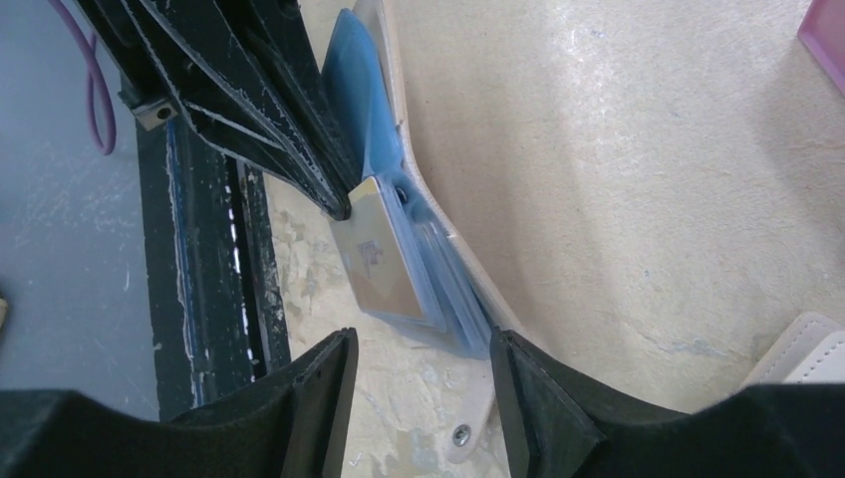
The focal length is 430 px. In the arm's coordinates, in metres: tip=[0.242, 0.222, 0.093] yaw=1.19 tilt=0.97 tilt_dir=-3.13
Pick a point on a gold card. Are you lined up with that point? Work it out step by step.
Gold card: at (365, 233)
Where the gripper would land if lowered straight down: (446, 345)
Error right in the image ≈ -0.033 m
Error up in the image ≈ 0.044 m
Image right, in the arm's axes = (cos(yaw), sin(yaw)) = (cos(1.19), sin(1.19)) = (0.372, 0.928)
Image up, in the arm's axes = (-sin(yaw), cos(yaw)) = (-0.928, 0.372)
Move = error right × image right + error up × image up = -0.033 × (0.372, 0.928) + 0.044 × (-0.928, 0.372) = (-0.053, -0.014) m
New position = tip + move = (0.242, 0.222) + (-0.053, -0.014) = (0.189, 0.208) m
Length of the move = √((-0.053)² + (-0.014)²) = 0.055 m
Lined up (within 0.02 m)? 0.055 ≥ 0.02, so no
